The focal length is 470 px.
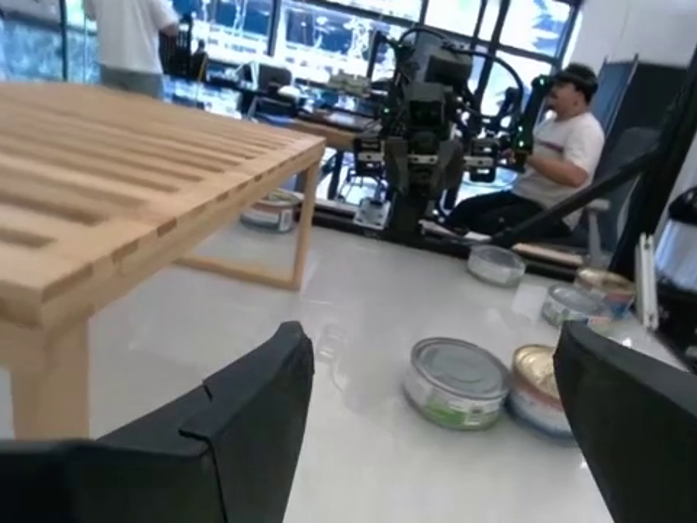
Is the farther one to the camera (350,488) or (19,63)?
(19,63)

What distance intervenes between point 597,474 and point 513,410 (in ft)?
0.89

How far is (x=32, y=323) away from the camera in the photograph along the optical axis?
14.0 cm

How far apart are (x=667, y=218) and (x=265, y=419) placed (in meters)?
0.80

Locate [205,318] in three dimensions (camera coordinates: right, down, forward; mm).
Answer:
(-110, 45, 375)

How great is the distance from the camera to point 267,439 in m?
0.08

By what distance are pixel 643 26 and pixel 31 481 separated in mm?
3166

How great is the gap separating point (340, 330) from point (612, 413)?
318 mm

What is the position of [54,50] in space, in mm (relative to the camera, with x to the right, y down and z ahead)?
(-1837, -1327, 3109)

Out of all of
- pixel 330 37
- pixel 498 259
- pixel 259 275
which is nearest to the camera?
pixel 259 275

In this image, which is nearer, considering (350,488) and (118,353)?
(350,488)

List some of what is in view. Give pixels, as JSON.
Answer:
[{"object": "seated person", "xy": [552, 146]}]

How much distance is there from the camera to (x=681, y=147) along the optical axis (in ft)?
2.09

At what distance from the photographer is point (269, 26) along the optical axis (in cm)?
296.5

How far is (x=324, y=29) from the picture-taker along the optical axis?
2924mm

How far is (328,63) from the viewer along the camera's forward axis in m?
2.96

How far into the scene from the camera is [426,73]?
55.6 cm

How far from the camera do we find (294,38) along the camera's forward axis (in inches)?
116.75
